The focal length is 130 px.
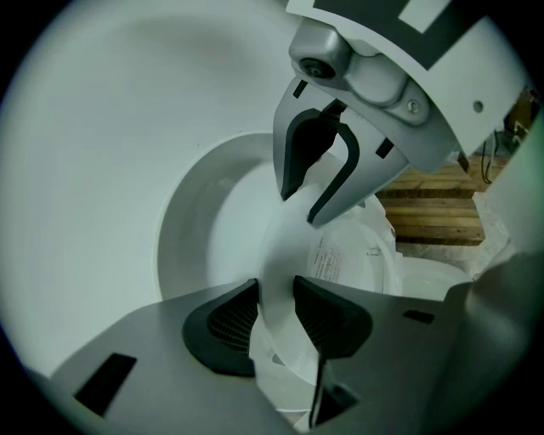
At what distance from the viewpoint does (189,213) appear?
0.10 metres

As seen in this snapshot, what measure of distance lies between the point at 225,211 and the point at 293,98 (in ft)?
0.37

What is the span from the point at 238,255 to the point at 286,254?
0.159ft

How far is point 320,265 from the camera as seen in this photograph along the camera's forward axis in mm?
201

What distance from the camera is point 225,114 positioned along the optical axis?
16.0cm

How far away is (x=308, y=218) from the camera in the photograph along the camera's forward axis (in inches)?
4.84

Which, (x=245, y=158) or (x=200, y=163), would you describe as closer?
(x=200, y=163)

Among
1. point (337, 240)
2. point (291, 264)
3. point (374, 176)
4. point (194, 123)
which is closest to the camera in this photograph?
point (374, 176)

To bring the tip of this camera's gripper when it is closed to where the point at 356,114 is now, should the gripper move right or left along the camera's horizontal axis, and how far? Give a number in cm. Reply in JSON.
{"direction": "right", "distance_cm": 3.8}

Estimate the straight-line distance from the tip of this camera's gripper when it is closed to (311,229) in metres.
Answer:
0.05

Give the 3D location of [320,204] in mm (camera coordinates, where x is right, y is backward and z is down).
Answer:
(39, -103, -10)

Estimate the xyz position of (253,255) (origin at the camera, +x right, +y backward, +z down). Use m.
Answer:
(-0.021, -0.132, 0.042)

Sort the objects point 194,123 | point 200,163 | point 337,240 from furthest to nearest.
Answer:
1. point 337,240
2. point 194,123
3. point 200,163

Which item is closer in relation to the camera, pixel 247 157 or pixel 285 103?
pixel 285 103

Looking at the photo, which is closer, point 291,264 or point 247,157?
point 291,264

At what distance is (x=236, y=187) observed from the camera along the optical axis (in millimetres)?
135

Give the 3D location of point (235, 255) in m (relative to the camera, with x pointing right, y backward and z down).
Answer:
(-0.038, -0.120, 0.039)

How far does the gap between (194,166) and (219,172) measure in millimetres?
34

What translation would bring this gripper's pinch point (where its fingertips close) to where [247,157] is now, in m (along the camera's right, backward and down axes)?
(-0.037, -0.025, -0.119)

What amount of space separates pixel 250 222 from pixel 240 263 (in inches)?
1.76

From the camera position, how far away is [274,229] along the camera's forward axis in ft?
0.35

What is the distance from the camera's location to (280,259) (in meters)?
0.10

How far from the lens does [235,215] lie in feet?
0.42

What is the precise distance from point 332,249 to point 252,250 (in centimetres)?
16.8

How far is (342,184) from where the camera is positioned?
80mm

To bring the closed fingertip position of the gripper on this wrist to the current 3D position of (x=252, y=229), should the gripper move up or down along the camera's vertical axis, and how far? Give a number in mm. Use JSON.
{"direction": "up", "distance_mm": 38}

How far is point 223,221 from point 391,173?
0.14 metres
